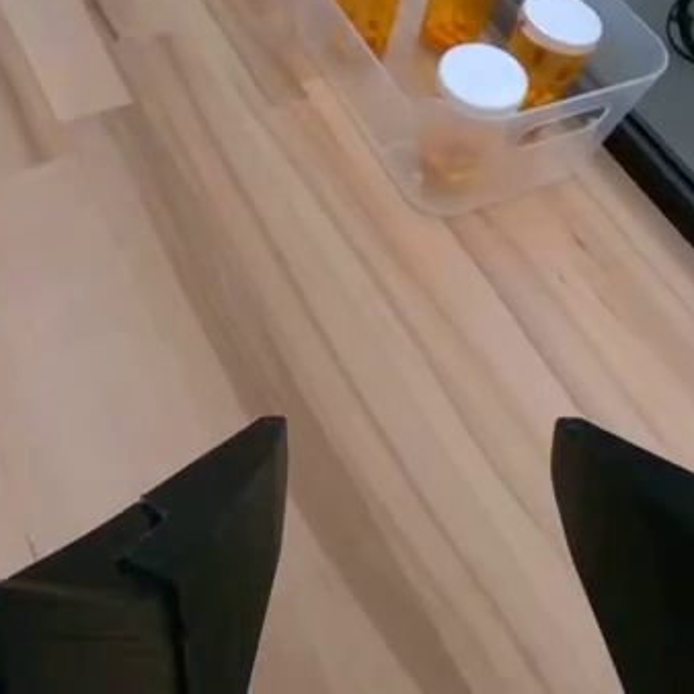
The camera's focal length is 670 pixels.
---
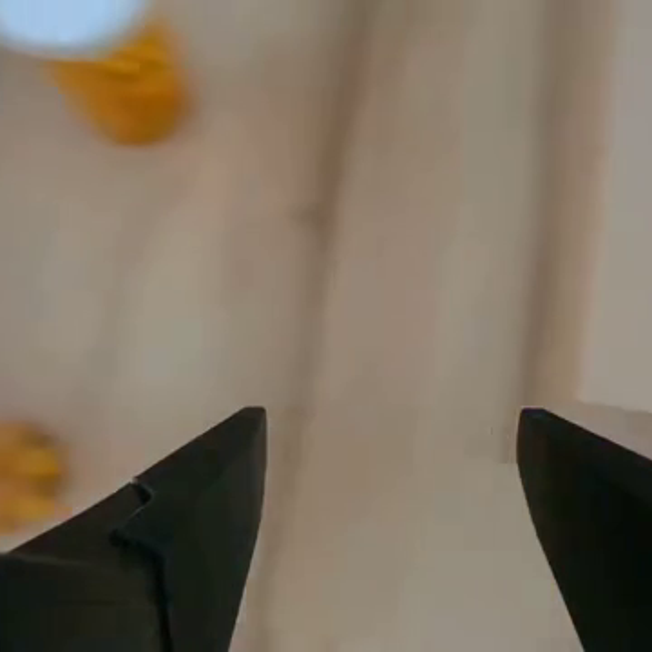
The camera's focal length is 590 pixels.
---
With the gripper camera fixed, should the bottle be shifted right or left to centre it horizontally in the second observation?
right
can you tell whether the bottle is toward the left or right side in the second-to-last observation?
right
